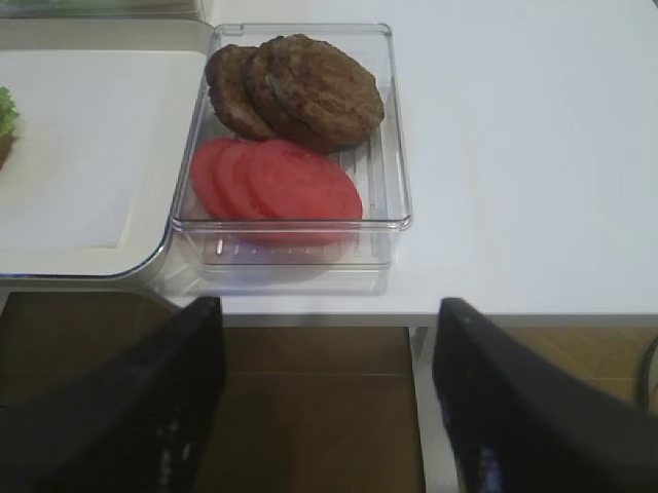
Q1. Checking: how far is the spot at (518, 234) from my camera right now? Roughly is fine. Don't use digits.
A1. thirty-three centimetres

Q2. Checking: how far is the spot at (417, 154) from my camera right now? Roughly is fine. Don't use digits.
A2. thirty-eight centimetres

Q3. Checking: how far is the spot at (567, 201) from my camera right now? Roughly is fine. Don't use digits.
A3. thirty-five centimetres

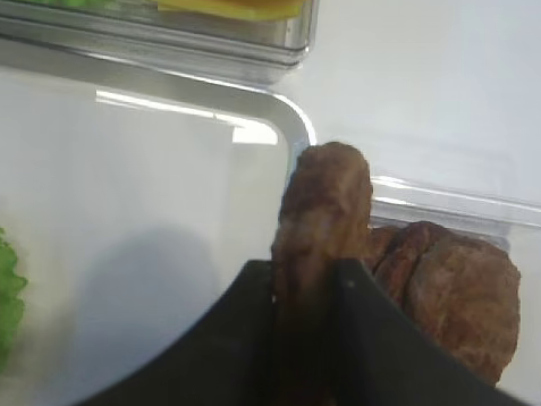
Q4. Checking: how far is the spot at (425, 233) from my camera right now? Roughly is fine. Don't use digits.
A4. twenty-seven centimetres

Q5. Checking: how far is the spot at (136, 263) from my camera right now? Roughly is fine. Don't use digits.
A5. thirty centimetres

Q6. Checking: how far is the spot at (474, 368) from my camera right now? Roughly is fine. Don't use digits.
A6. twenty-nine centimetres

